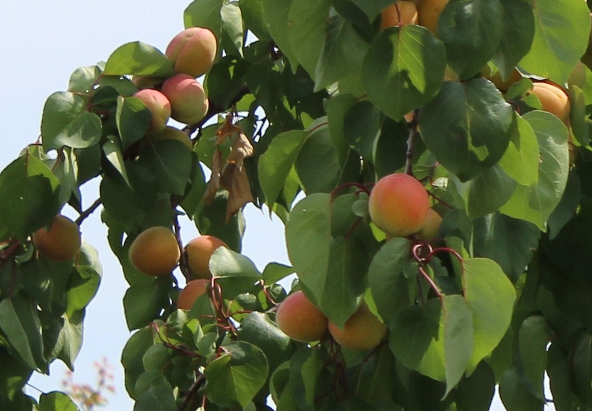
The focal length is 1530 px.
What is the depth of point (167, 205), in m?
1.641
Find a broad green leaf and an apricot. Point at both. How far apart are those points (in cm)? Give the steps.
Broad green leaf: pixel (548, 172), depth ≈ 109.8 cm
Apricot: pixel (399, 205), depth ≈ 102.4 cm
Gap across the image ≈ 11.4 cm
Depth gap = 109.8 − 102.4 = 7.4 cm
Total distance = √(gap across the image² + depth gap²) = √(11.4² + 7.4²) = 13.6 cm
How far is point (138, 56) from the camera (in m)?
1.474
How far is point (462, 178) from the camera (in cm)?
103.9
